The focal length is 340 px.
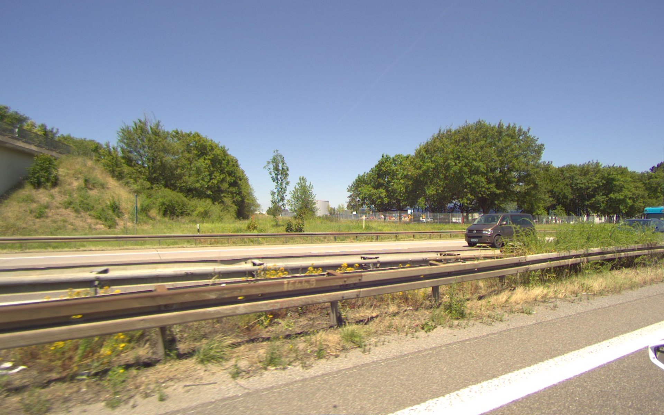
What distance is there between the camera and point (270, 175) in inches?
1225

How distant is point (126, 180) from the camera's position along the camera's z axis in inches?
1288

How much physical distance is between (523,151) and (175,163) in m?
52.5

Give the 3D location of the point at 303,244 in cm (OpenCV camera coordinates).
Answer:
(-184, 197, 2029)

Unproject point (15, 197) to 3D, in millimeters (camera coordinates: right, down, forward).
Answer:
(-21022, -767, 22432)

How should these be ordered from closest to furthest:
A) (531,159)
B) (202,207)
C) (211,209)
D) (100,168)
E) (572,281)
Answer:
(572,281), (100,168), (202,207), (211,209), (531,159)

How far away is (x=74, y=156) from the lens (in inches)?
1137

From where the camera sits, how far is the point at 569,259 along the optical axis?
767cm

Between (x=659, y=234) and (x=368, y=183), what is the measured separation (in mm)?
65631

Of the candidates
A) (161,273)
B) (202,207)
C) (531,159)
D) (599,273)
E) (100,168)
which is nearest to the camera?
(161,273)

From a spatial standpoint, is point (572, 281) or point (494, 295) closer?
point (494, 295)

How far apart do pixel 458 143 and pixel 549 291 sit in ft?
165

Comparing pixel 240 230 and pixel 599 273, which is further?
pixel 240 230

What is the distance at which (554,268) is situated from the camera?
7717 mm

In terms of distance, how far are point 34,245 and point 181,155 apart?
21.5m

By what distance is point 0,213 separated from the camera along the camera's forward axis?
70.0ft

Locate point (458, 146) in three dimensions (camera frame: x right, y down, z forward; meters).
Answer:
(19.37, -9.53, 53.19)

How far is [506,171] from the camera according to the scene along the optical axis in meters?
53.6

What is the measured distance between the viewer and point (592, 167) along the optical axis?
78070 millimetres

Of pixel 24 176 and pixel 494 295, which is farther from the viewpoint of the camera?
pixel 24 176

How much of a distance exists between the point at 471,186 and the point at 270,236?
37847 mm

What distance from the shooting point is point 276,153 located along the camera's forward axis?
31214 millimetres

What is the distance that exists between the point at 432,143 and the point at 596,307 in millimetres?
51287
